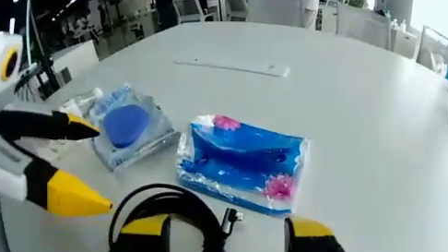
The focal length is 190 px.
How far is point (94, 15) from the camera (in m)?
3.60
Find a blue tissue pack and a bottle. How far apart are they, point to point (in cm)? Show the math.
Blue tissue pack: pixel (244, 164), depth ≈ 20.6 cm
Bottle: pixel (78, 104), depth ≈ 29.9 cm
Gap across the image ≈ 32.2 cm
Depth gap = 29.9 − 20.6 = 9.3 cm
Total distance = √(gap across the image² + depth gap²) = √(32.2² + 9.3²) = 33.5 cm
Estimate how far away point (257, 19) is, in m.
1.30
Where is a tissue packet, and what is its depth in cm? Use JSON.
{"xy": [158, 136], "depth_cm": 25.4}
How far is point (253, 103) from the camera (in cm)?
30.9
